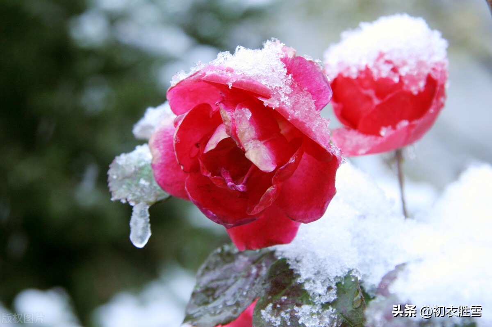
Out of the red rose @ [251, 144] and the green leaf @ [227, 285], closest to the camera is the red rose.
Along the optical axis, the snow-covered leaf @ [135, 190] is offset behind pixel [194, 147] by 3.3 cm.
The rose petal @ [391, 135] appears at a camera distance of 23.9 cm.
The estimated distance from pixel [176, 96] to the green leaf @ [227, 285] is 9.0 cm.
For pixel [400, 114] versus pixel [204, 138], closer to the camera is pixel [204, 138].
